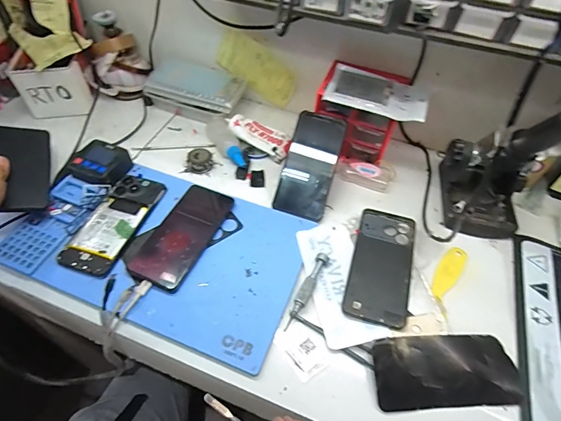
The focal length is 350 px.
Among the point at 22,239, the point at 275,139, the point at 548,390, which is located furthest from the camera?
the point at 275,139

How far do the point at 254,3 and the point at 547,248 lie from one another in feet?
1.741

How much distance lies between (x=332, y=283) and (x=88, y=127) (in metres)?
0.502

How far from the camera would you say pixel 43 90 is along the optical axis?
61.0 cm

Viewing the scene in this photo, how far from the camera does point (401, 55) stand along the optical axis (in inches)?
24.08

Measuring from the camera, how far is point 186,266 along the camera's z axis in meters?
0.458

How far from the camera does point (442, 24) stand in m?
0.392

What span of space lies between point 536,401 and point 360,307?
0.676 feet

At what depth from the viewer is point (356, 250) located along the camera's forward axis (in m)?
0.475

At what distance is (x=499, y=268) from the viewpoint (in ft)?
1.600

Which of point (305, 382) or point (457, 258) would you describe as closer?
point (305, 382)

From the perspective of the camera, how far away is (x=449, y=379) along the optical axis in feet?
1.273

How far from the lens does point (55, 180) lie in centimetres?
54.4

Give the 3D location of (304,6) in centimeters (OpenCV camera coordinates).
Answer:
(2.9, -24.2, 42.1)

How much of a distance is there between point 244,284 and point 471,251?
1.053 feet

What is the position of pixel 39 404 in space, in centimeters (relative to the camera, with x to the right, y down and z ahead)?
(-74.6, 59.9, 109.6)

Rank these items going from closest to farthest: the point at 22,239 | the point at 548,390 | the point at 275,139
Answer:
the point at 548,390 < the point at 22,239 < the point at 275,139

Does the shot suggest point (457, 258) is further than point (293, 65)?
No

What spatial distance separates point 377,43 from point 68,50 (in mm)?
539

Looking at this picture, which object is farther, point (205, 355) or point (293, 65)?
point (293, 65)

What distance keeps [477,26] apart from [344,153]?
257 millimetres

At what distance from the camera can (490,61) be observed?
0.517m

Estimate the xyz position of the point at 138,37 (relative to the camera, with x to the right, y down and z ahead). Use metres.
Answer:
(-0.273, -0.331, 0.678)
